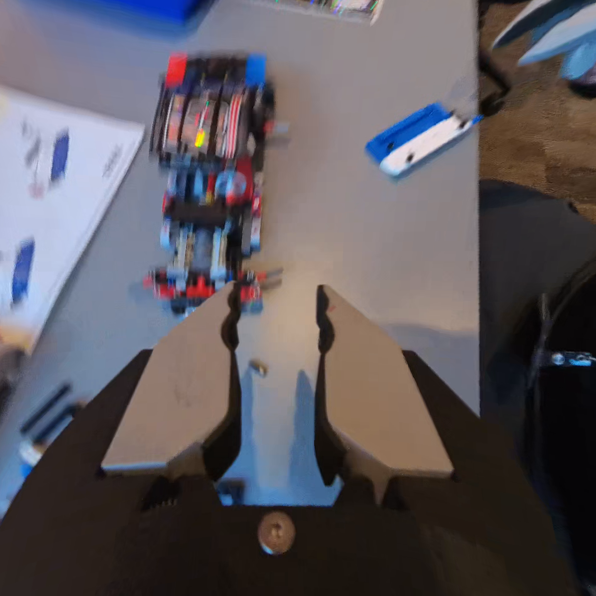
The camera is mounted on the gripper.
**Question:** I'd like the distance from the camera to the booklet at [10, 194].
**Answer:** 29.4 centimetres or so.

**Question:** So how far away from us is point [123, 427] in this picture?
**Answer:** Around 6.6 centimetres.

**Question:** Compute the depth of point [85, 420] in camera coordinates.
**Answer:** About 6.8 centimetres.

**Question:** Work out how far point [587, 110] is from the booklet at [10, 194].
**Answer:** About 173.6 centimetres, straight-line.

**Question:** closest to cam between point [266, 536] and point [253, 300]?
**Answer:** Point [266, 536] sits closer.

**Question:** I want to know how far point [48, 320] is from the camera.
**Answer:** Somewhere near 25.8 centimetres.

